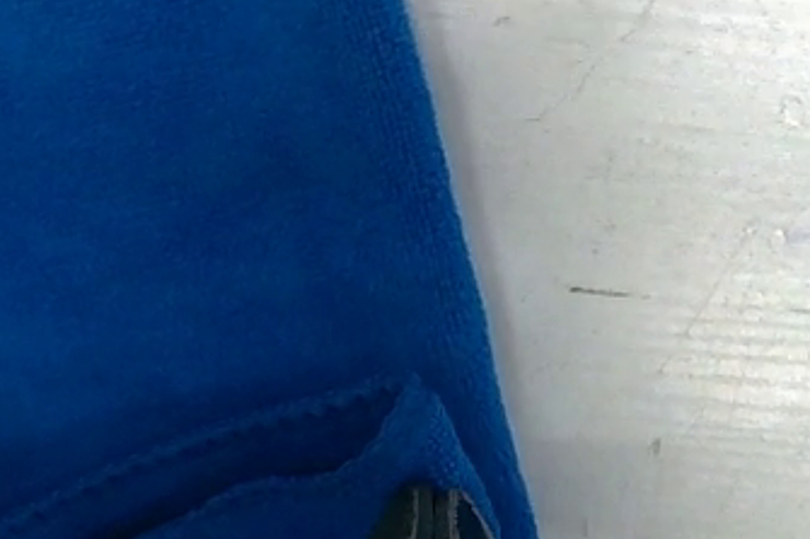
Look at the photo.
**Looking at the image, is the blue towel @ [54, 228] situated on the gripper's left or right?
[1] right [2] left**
[2]

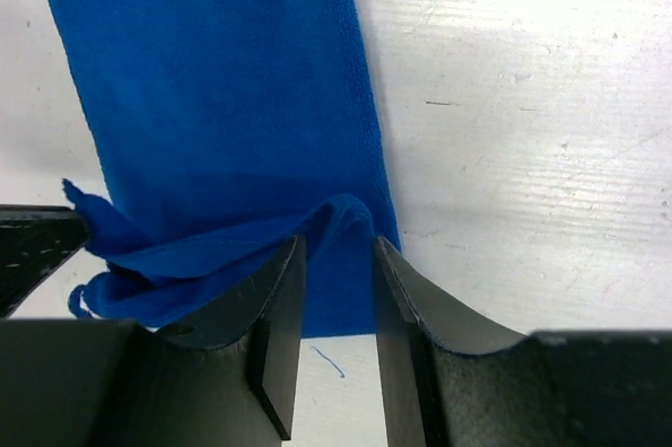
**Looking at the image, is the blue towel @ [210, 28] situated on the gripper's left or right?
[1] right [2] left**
[2]

